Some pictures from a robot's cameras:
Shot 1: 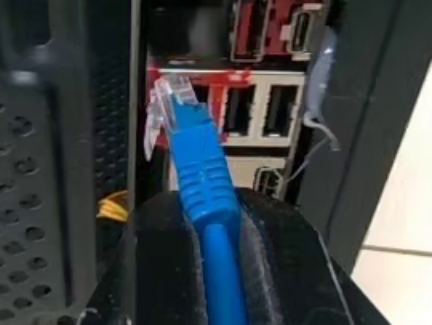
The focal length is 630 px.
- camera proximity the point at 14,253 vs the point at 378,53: The point at 378,53
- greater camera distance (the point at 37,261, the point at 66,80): The point at 37,261
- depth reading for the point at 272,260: 0.07 meters
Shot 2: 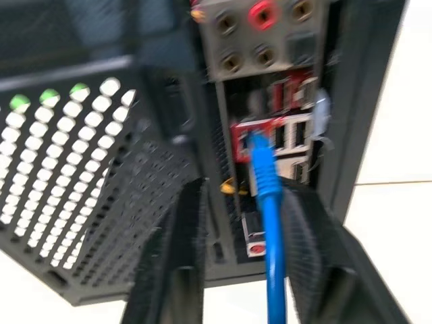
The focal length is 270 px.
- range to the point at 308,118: 0.11 meters
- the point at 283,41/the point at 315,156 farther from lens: The point at 315,156
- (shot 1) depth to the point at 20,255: 0.16 meters
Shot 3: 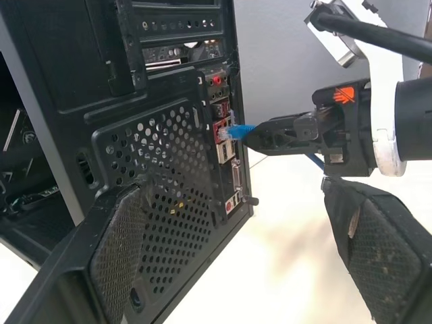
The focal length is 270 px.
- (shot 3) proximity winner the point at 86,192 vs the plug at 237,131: The point at 86,192
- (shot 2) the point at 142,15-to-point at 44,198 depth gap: 0.05 meters
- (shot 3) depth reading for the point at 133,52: 0.17 meters
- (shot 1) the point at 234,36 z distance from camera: 0.13 meters
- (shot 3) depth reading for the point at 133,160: 0.19 meters
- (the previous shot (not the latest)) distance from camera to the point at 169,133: 0.11 meters
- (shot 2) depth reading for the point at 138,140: 0.11 meters
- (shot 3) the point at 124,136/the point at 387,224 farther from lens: The point at 124,136
